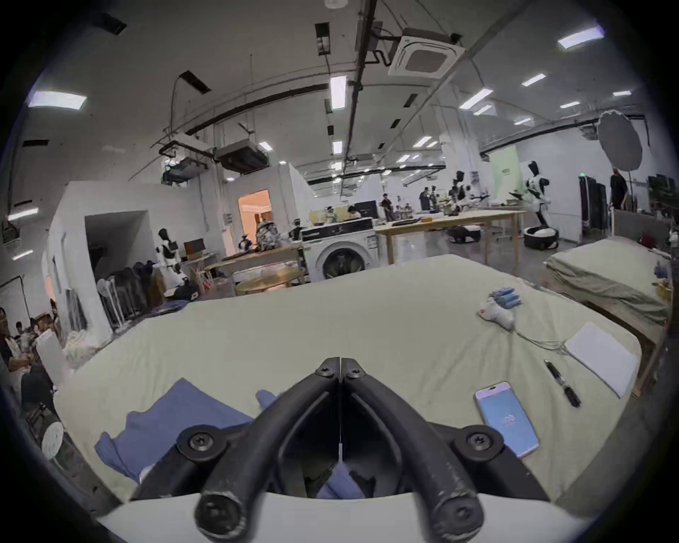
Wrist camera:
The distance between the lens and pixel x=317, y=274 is 1.7 m.
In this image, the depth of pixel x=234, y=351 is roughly 0.5 m.
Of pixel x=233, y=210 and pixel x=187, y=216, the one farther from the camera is pixel x=233, y=210.
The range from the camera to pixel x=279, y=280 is 1.9 m.
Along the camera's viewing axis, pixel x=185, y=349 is 0.6 m out.
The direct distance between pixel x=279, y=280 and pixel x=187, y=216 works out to 5.4 m.
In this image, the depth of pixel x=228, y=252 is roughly 5.9 m.
